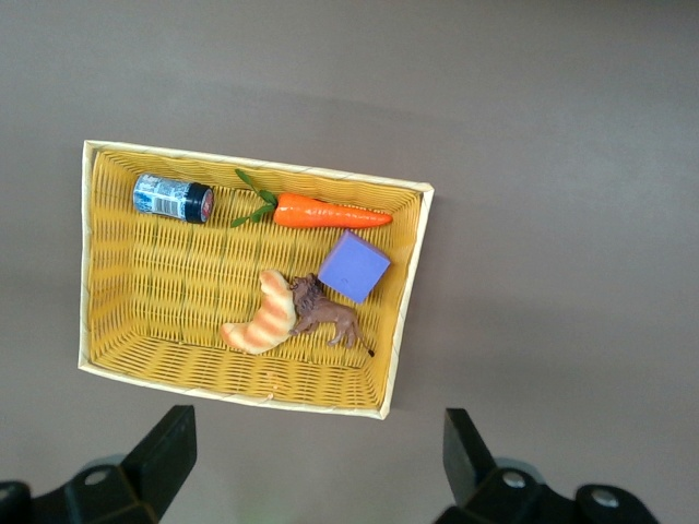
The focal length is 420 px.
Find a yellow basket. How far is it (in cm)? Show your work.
Location: (97, 262)
Opposite edges: (83, 260), (407, 303)
Apparent span = sqrt((407 - 83)**2 + (303 - 260)**2) = 327 px
True span ~ 38.5 cm
Distance from the camera = focal length * true span / apparent span = 420 * 38.5 / 327 = 49.4 cm
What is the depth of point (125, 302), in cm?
55.8
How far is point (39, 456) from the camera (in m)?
0.60
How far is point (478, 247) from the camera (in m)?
0.55
